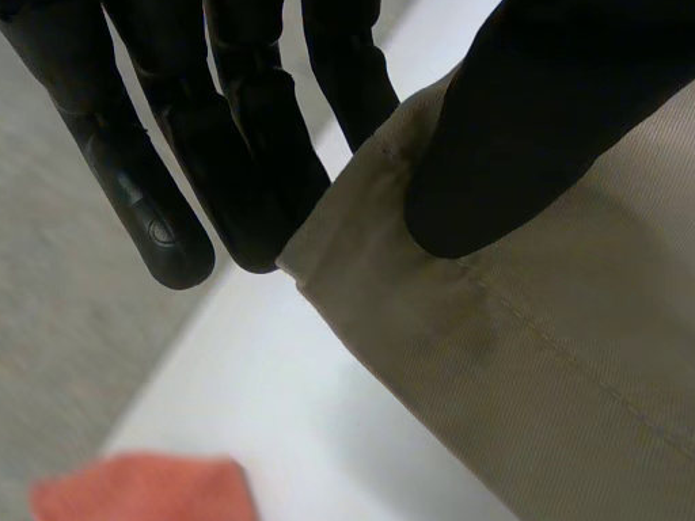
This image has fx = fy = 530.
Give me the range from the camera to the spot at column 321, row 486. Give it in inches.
12

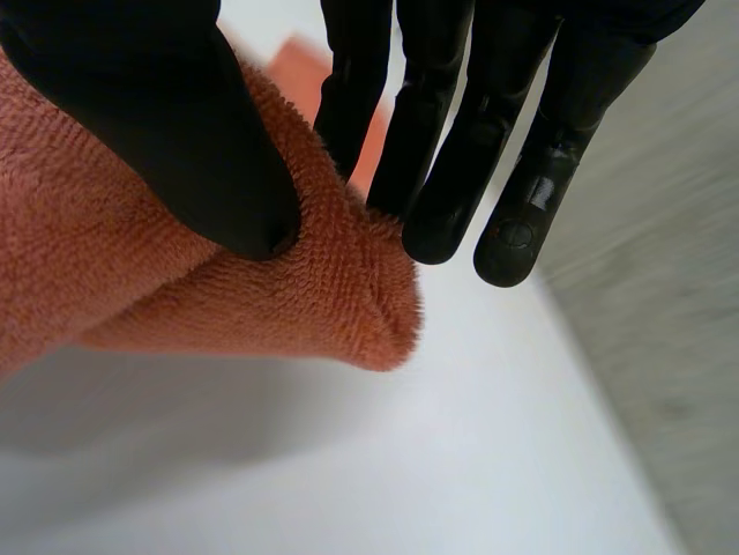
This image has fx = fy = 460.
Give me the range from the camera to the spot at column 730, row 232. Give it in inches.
20

